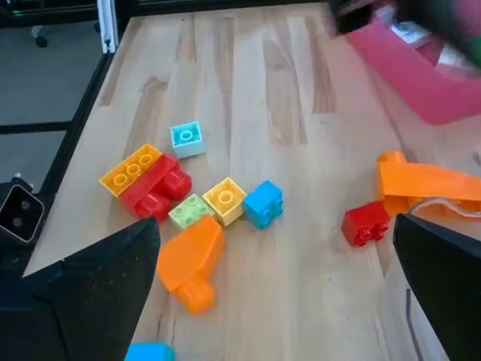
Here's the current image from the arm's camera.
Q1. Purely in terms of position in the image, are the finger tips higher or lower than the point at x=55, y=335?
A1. higher

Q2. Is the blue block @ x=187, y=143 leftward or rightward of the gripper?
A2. left

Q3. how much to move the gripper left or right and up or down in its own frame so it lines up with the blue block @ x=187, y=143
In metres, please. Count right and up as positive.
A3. [-0.08, -0.03]

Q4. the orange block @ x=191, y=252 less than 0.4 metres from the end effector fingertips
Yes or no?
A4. yes

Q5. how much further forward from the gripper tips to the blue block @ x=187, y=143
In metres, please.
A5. 0.25

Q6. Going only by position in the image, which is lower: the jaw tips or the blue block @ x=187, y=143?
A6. the jaw tips

